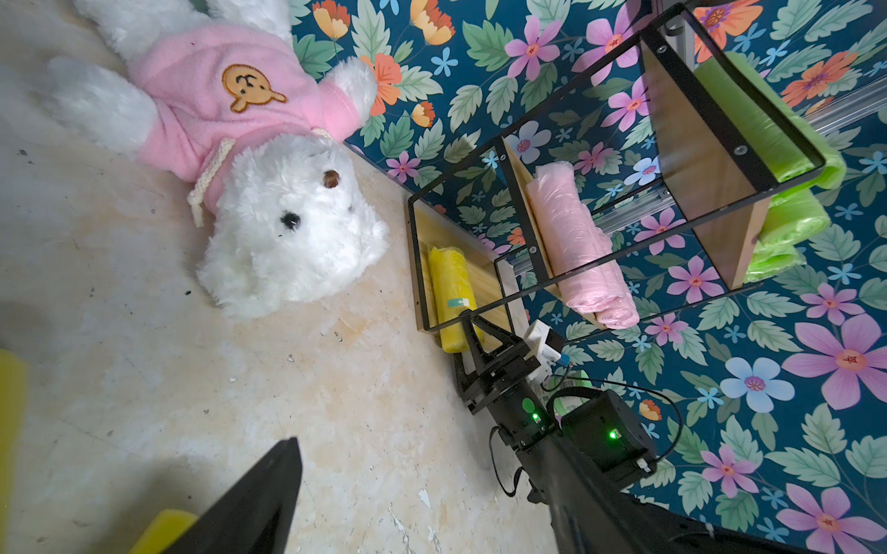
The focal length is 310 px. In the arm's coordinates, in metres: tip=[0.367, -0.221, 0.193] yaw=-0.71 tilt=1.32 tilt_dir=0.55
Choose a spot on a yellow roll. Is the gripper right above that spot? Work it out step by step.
Yellow roll: at (454, 295)
Going straight down, the gripper lands at: (197, 507)
Offset right in the picture ≈ 0.197 m
Offset up in the picture ≈ 0.235 m
Picture right, in the arm's axes = (cos(yaw), sin(yaw)) = (cos(-0.71), sin(-0.71)) = (0.758, -0.652)
Picture up, in the arm's axes = (-sin(yaw), cos(yaw)) = (0.652, 0.758)
Move = offset right × picture right + offset up × picture up = 0.197 × (0.758, -0.652) + 0.235 × (0.652, 0.758) = (0.303, 0.050) m
Target = tip + move = (0.367, -0.221) + (0.303, 0.050) = (0.670, -0.171) m
Distance to move = √(0.303² + 0.050²) = 0.307 m
Lined up (within 0.02 m)? 0.307 ≥ 0.02, so no
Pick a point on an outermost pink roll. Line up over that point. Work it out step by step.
Outermost pink roll: at (577, 243)
Going straight down, the gripper lands at: (197, 507)
Offset right in the picture ≈ 0.194 m
Offset up in the picture ≈ 0.215 m
Picture right, in the arm's axes = (cos(yaw), sin(yaw)) = (cos(-0.71), sin(-0.71)) = (0.758, -0.652)
Picture up, in the arm's axes = (-sin(yaw), cos(yaw)) = (0.652, 0.758)
Move = offset right × picture right + offset up × picture up = 0.194 × (0.758, -0.652) + 0.215 × (0.652, 0.758) = (0.287, 0.036) m
Target = tip + move = (0.367, -0.221) + (0.287, 0.036) = (0.654, -0.185) m
Distance to move = √(0.287² + 0.036²) = 0.289 m
Lined up to begin with (within 0.02 m)? 0.289 ≥ 0.02, so no
